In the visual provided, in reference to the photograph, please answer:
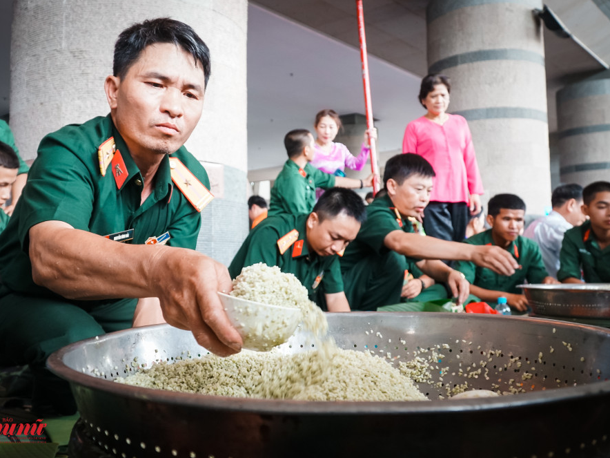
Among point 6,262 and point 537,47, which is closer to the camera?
point 6,262

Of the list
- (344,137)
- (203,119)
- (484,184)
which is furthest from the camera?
(344,137)

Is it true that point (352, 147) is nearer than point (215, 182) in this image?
No

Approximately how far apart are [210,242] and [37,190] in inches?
62.4

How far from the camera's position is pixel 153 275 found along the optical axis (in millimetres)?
710

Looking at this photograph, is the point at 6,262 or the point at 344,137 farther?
the point at 344,137

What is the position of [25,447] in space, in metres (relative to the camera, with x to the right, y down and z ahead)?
(-0.49, 0.38, 0.87)

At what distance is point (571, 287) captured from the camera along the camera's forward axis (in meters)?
1.68

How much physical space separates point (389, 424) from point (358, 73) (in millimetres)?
7875

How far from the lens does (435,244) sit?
2.15 m

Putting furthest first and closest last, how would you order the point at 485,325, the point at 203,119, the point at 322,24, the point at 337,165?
1. the point at 322,24
2. the point at 337,165
3. the point at 203,119
4. the point at 485,325

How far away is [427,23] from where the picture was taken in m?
5.08

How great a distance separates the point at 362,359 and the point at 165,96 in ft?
2.43

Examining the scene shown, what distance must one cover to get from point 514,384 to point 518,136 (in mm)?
4181

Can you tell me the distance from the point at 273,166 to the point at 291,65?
10386mm

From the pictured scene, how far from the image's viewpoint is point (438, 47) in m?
4.90

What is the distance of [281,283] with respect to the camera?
78 centimetres

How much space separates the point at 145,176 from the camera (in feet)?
4.48

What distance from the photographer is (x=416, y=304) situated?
87.0 inches

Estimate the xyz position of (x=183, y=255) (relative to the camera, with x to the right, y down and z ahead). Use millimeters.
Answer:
(-161, 36, 663)

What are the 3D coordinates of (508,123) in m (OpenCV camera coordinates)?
(1.89, -0.97, 4.64)

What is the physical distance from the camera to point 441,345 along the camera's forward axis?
1035mm

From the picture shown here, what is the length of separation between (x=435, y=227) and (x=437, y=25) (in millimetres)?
2494
